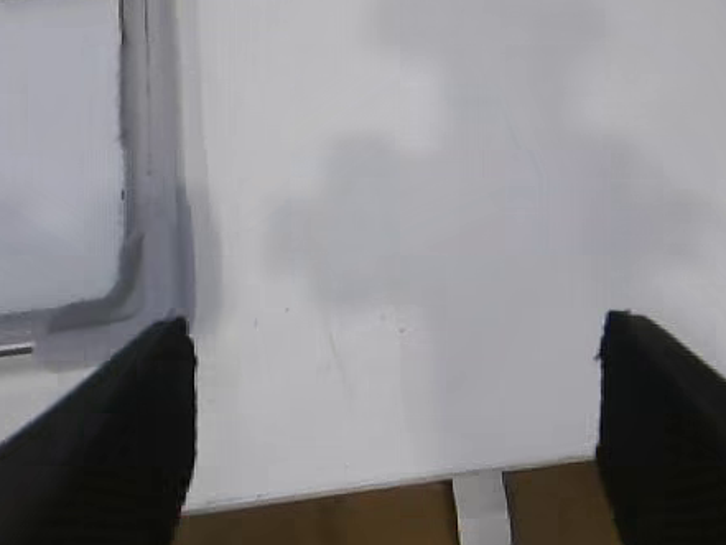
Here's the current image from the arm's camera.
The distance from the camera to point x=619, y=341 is 11.0 cm.
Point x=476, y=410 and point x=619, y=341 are 19.0 cm apart.
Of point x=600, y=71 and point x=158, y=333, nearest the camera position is point x=158, y=333.
